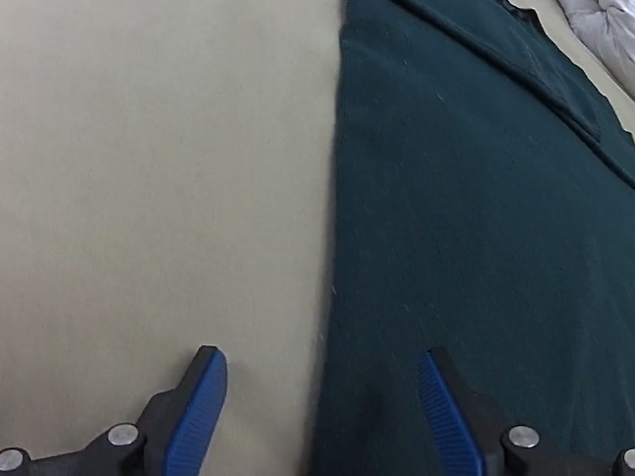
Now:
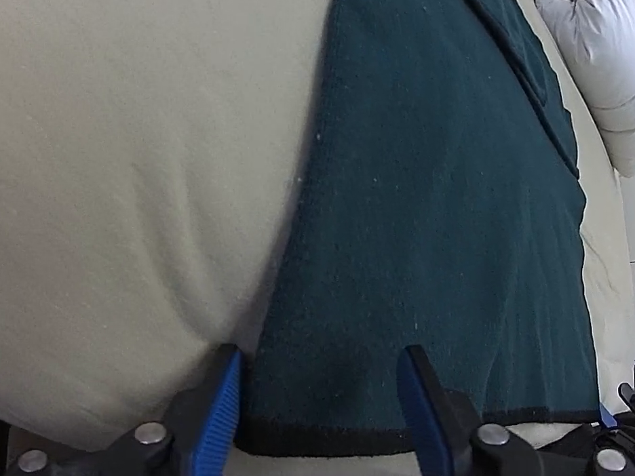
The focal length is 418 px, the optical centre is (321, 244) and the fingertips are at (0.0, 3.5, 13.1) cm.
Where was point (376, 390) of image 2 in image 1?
out of view
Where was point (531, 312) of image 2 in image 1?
[614, 368]
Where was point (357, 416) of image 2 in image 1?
out of view
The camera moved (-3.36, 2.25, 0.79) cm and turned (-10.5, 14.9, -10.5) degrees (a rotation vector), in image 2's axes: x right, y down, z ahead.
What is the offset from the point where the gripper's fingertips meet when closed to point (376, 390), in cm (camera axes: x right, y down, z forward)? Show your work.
Same point in image 1: out of view, so can't triangulate
Depth by eye ≈ 14.4 cm
Right of the camera ≈ 2.0 cm
Down from the camera ≈ 5.3 cm
Offset = (right, down, depth) − fingertips = (2.0, 5.3, 14.4) − (0.0, 3.5, 13.1) = (2.0, 1.8, 1.3) cm
Is that point where the fingertips would close? no
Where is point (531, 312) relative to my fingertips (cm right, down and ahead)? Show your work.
Same point in image 1: (614, 368)
Lens distortion: too large to triangulate
Depth by eye ≈ 26.9 cm
Right of the camera ≈ 15.0 cm
Down from the camera ≈ 4.9 cm
Offset = (right, down, depth) − fingertips = (15.0, 4.9, 26.9) − (0.0, 3.5, 13.1) = (15.0, 1.4, 13.8) cm
Is that point where the fingertips would close? no
